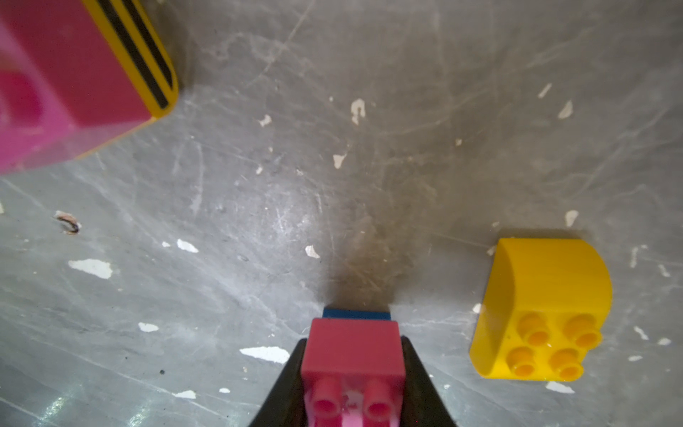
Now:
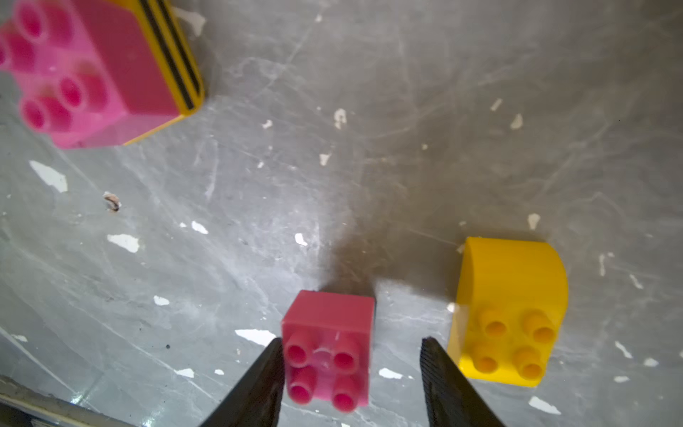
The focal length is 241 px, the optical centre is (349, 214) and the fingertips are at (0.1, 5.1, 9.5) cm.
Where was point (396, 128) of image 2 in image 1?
[426, 122]
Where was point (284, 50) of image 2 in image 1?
[283, 23]
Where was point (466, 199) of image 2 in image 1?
[501, 199]
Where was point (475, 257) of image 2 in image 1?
[514, 263]
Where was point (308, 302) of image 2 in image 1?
[329, 336]
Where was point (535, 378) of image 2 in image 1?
[569, 377]
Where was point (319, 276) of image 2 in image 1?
[333, 288]
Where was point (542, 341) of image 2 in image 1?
[583, 344]
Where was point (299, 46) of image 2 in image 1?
[303, 18]
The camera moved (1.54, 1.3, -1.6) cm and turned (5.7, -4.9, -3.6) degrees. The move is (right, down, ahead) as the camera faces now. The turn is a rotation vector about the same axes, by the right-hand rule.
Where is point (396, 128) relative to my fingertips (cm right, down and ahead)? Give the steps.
In image 1: (426, 122)
Lens distortion: small
With the camera's turn undone = (426, 122) rotated by (-5.7, 4.9, 3.6) degrees = (452, 152)
Shift in x = 452 - 396 = 56 px
Pixels from centre = 452 - 349 = 103 px
Depth = (focal length · move right - pixels from centre · move ahead) / shift = (241 · 1.54 - 103 · (-1.6)) / 56 = (371.14 - (-164.8)) / 56 = 535.94 / 56 = 9.6 cm
Right of the camera ≈ 1.9 cm
Down from the camera ≈ -3.2 cm
Offset = (right, down, depth) - fingertips = (1.9, -3.2, 9.6) - (0.1, 5.1, 9.5) = (1.8, -8.3, 0.1) cm
Between the fingers? no
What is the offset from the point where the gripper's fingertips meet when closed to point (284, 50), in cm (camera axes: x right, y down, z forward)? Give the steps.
In image 1: (283, 23)
Lens distortion: small
With the camera's turn undone = (283, 23) rotated by (-5.7, 4.9, 3.6) degrees = (319, 59)
Shift in x = 319 - 284 = 35 px
Pixels from centre = 319 - 349 = -30 px
Depth = (focal length · move right - pixels from centre · move ahead) / shift = (241 · 1.54 - (-30) · (-1.6)) / 35 = (371.14 - 48) / 35 = 323.14 / 35 = 9.2 cm
Right of the camera ≈ -2.5 cm
Down from the camera ≈ -5.9 cm
Offset = (right, down, depth) - fingertips = (-2.5, -5.9, 9.2) - (0.1, 5.1, 9.5) = (-2.6, -11.0, -0.3) cm
Between the fingers? no
